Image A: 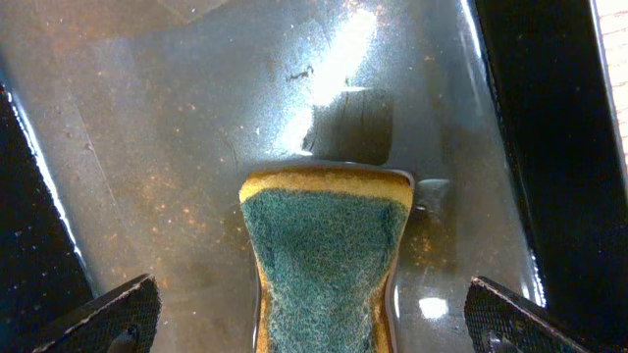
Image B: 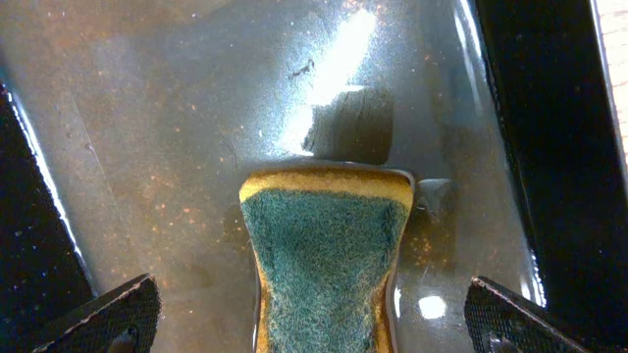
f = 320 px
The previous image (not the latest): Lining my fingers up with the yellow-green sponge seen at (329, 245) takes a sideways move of 0.2 inches to the right.
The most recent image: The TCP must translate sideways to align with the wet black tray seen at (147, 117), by 2.5 inches to the left.
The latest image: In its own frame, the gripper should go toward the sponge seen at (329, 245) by 0.2 inches to the right and 0.3 inches up.
